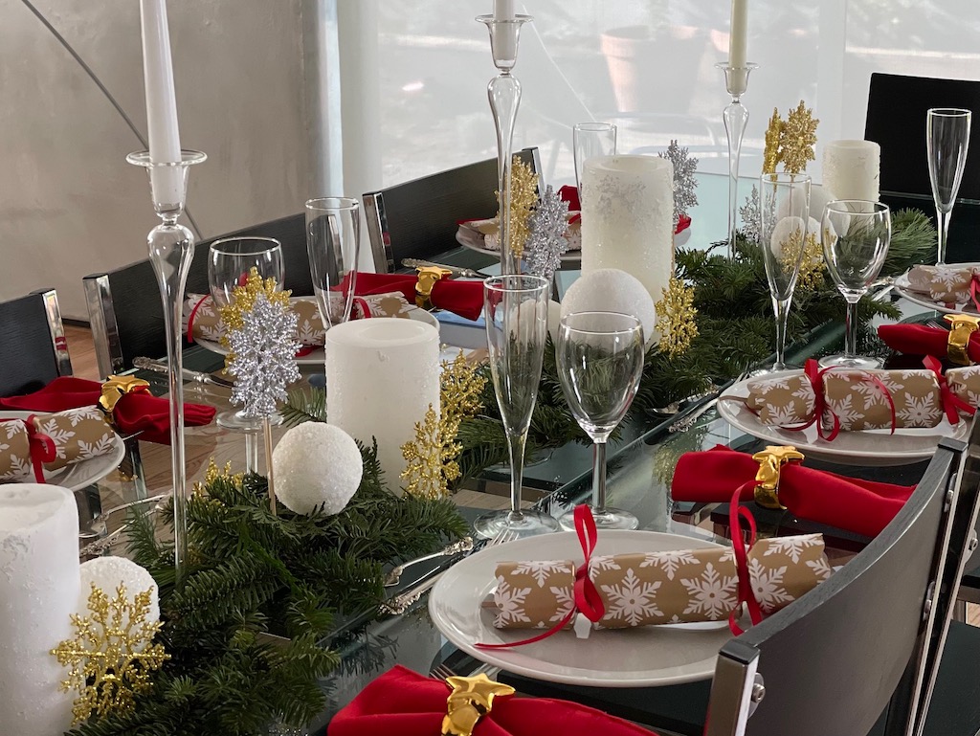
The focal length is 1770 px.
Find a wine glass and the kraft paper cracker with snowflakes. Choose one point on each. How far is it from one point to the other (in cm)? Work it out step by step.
Wine glass: pixel (517, 384), depth ≈ 145.1 cm
Kraft paper cracker with snowflakes: pixel (661, 584), depth ≈ 132.2 cm
Difference in the image plane ≈ 18.2 cm
Depth difference = 145.1 - 132.2 = 12.9 cm
Total distance = √(difference in the image plane² + depth difference²) = √(18.2² + 12.9²) = 22.3 cm
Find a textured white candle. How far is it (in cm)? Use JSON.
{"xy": [629, 218], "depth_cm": 187.0}
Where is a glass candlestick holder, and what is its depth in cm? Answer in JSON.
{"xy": [170, 292], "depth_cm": 127.3}
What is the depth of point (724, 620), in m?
1.330
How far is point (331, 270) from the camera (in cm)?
179.0
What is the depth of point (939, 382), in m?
1.693
